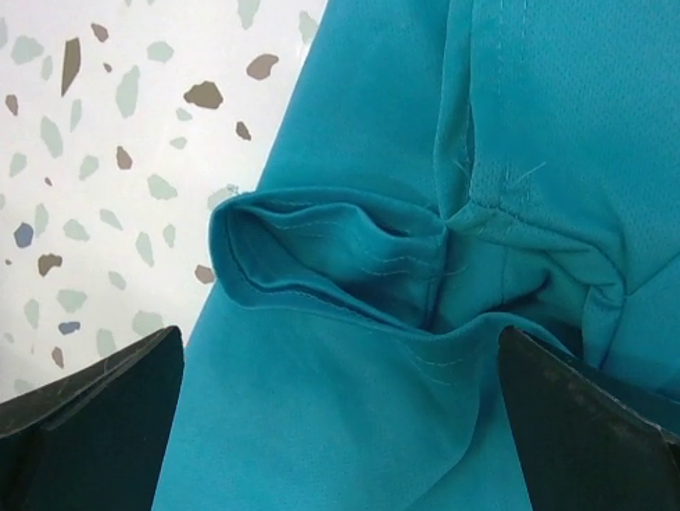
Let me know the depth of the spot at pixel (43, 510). I'd say 7.9 centimeters.
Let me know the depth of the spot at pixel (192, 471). I'd say 20.7 centimeters.
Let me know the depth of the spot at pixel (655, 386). I'd say 13.8 centimeters.
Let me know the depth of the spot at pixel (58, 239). I'd say 27.0 centimeters.
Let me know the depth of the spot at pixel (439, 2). I'd say 16.2 centimeters.
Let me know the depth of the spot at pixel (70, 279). I'd say 27.0 centimeters.
